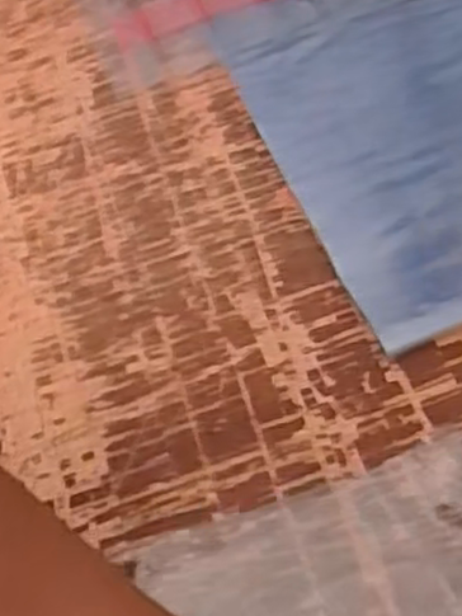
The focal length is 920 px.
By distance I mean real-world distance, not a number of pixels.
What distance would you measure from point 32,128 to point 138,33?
0.408 ft

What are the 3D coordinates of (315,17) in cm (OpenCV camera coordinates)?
(7.1, -24.5, 75.7)

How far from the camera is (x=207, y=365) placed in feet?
2.048

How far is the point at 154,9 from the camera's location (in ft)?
2.572

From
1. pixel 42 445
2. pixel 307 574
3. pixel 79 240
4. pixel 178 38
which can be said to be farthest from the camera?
pixel 178 38

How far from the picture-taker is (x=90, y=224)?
0.691m

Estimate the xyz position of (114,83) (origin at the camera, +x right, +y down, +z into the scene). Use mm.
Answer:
(-96, -185, 754)

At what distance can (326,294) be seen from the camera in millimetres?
637

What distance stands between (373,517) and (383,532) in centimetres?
1.1

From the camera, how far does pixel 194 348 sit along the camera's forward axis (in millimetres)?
630

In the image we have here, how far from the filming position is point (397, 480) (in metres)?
0.573

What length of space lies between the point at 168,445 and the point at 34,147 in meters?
0.276

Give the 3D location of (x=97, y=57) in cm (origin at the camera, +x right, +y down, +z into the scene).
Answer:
(-11.3, -21.0, 76.8)

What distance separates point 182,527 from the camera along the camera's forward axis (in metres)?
0.575

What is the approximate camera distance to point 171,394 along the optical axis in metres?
0.617

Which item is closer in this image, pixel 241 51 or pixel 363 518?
pixel 363 518

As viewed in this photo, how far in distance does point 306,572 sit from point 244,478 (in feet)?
0.222

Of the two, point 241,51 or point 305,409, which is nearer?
point 305,409

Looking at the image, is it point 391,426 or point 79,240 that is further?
point 79,240

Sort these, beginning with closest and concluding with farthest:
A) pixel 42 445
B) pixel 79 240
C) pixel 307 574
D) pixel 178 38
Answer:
1. pixel 307 574
2. pixel 42 445
3. pixel 79 240
4. pixel 178 38

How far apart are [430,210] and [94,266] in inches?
9.62

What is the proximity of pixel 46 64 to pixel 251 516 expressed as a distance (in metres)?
0.423

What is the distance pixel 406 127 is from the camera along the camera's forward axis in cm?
68.7
